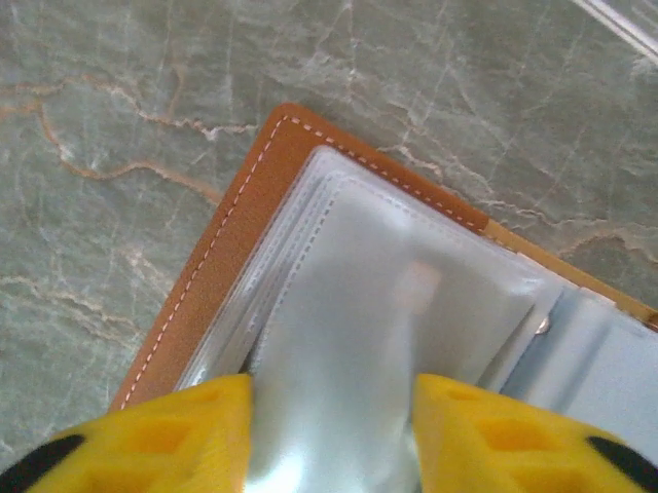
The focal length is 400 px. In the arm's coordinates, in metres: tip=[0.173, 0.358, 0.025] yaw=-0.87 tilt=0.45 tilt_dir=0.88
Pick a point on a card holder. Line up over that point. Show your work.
Card holder: at (231, 257)
Where the gripper would land: (335, 393)
Offset right in the image ≈ -0.027 m
Offset up in the image ≈ 0.032 m
Image right, in the arm's axes = (cos(yaw), sin(yaw)) = (cos(-0.87), sin(-0.87)) = (0.645, -0.764)
Image up, in the arm's axes = (-sin(yaw), cos(yaw)) = (0.764, 0.645)
Move = offset right × image right + offset up × image up = -0.027 × (0.645, -0.764) + 0.032 × (0.764, 0.645) = (0.007, 0.041) m
New position = tip + move = (0.173, 0.358) + (0.007, 0.041) = (0.180, 0.399) m
Length of the move = √(0.007² + 0.041²) = 0.042 m
Already lined up (within 0.02 m)? 0.042 ≥ 0.02, so no
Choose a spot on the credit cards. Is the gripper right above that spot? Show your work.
Credit cards: at (401, 318)
Where the gripper would land: (335, 393)
Offset right in the image ≈ 0.015 m
Offset up in the image ≈ 0.018 m
Image right, in the arm's axes = (cos(yaw), sin(yaw)) = (cos(-0.87), sin(-0.87)) = (0.645, -0.764)
Image up, in the arm's axes = (-sin(yaw), cos(yaw)) = (0.764, 0.645)
Move = offset right × image right + offset up × image up = 0.015 × (0.645, -0.764) + 0.018 × (0.764, 0.645) = (0.023, 0.000) m
New position = tip + move = (0.173, 0.358) + (0.023, 0.000) = (0.196, 0.358) m
Length of the move = √(0.023² + 0.000²) = 0.023 m
Lined up (within 0.02 m)? 0.023 ≥ 0.02, so no
